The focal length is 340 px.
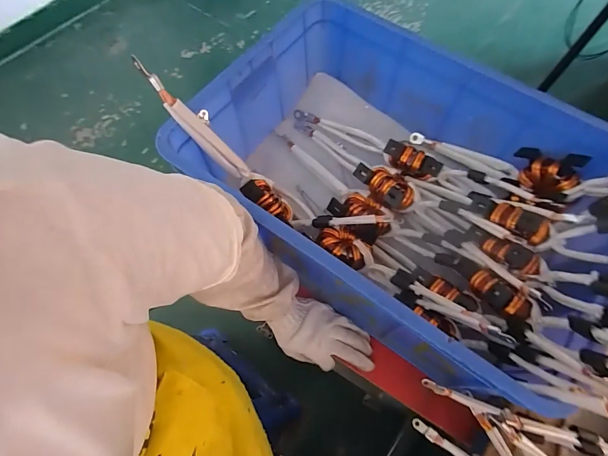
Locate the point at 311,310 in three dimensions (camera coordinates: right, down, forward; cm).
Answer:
(1.3, 13.2, 54.1)

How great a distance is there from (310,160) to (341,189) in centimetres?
9.6

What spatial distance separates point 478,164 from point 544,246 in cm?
22.7

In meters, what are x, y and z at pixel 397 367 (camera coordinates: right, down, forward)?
(0.151, 0.224, 0.532)

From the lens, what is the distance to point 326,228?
1.875 ft

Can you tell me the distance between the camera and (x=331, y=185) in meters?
0.646

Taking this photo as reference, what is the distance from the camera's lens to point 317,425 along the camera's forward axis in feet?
3.640

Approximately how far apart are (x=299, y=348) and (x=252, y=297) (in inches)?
5.18

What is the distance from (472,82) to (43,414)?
2.166 ft

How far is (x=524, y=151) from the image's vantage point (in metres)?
0.558

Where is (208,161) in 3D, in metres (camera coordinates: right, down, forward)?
(-0.149, -0.104, 0.548)

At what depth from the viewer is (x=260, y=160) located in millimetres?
709

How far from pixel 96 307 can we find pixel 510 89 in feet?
2.030

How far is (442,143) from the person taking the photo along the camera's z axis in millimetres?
682

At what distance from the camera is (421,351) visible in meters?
0.501

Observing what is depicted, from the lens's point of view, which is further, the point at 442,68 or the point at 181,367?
the point at 442,68

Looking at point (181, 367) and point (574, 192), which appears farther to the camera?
point (574, 192)

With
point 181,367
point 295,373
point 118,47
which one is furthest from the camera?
point 118,47

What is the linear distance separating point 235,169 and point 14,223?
1.441ft

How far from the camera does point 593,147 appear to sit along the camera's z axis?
20.04 inches

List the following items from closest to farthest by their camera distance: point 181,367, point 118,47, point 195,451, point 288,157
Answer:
point 195,451, point 181,367, point 288,157, point 118,47

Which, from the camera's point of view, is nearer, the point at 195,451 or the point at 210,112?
the point at 195,451

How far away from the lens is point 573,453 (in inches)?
17.18
